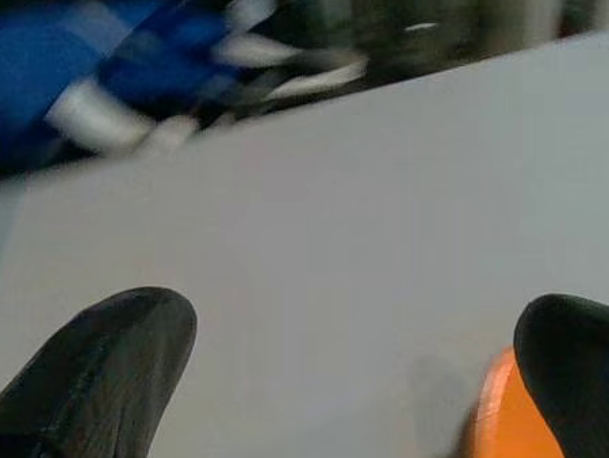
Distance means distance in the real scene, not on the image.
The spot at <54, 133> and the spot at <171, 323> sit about 57.3 centimetres from each other.
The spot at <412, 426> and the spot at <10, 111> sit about 52.6 centimetres from each other.
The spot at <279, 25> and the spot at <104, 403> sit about 83.1 centimetres from each other.
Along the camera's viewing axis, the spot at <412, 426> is 24.2 centimetres out.
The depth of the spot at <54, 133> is 60.0 centimetres.
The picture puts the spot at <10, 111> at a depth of 57.6 centimetres.
